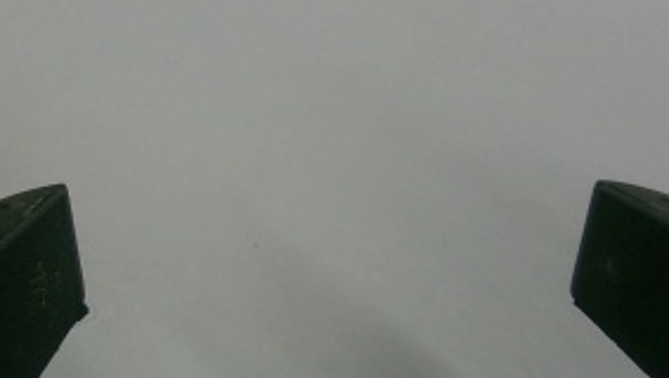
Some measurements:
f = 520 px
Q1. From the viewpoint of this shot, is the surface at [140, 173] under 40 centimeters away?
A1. yes

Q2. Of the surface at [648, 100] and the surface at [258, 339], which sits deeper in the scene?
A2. The surface at [648, 100] is the more distant one.

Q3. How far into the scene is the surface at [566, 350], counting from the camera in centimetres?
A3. 14.6 centimeters or so.

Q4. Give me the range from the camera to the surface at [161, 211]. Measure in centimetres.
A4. 17.9 centimeters, roughly.

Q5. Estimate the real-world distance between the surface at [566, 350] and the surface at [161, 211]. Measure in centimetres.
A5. Somewhere around 13.5 centimeters.

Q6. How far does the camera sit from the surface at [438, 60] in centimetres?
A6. About 22.0 centimeters.

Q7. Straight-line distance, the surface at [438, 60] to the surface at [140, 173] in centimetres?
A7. Best guess: 12.9 centimeters.

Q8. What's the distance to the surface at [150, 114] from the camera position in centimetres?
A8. Depth: 20.8 centimeters.

